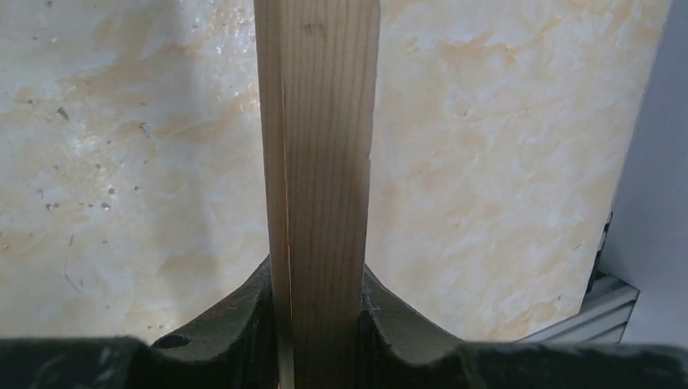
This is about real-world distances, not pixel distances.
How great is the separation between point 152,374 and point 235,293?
63 millimetres

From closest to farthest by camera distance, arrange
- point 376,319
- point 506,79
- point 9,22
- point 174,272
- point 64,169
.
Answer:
point 376,319, point 9,22, point 64,169, point 174,272, point 506,79

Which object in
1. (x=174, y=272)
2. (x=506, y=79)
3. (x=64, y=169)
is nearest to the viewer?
(x=64, y=169)

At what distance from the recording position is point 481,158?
256 millimetres

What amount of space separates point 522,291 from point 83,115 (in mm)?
323

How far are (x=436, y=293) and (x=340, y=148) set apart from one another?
0.240 m

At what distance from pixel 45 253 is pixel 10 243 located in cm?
1.4

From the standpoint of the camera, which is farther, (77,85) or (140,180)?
(140,180)

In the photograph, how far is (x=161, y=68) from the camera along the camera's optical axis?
16.4 centimetres

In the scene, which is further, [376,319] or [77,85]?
[77,85]

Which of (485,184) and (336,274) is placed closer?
(336,274)

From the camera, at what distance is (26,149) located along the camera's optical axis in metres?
0.156

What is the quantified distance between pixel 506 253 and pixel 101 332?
0.263m

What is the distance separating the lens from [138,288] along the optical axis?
0.658ft

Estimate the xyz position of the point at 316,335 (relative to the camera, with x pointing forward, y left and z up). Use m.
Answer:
(0.092, 0.006, -0.031)

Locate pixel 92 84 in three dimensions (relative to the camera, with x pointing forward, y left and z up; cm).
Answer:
(15.7, 9.7, 4.3)

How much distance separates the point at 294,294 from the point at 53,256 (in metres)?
0.149

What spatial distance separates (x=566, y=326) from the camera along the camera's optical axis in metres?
0.389

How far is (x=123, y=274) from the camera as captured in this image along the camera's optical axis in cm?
19.5

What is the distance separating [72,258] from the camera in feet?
0.594

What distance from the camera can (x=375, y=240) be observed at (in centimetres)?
25.0

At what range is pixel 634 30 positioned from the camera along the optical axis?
26.3 centimetres

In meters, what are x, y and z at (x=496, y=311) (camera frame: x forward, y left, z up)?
(0.335, -0.122, -0.094)
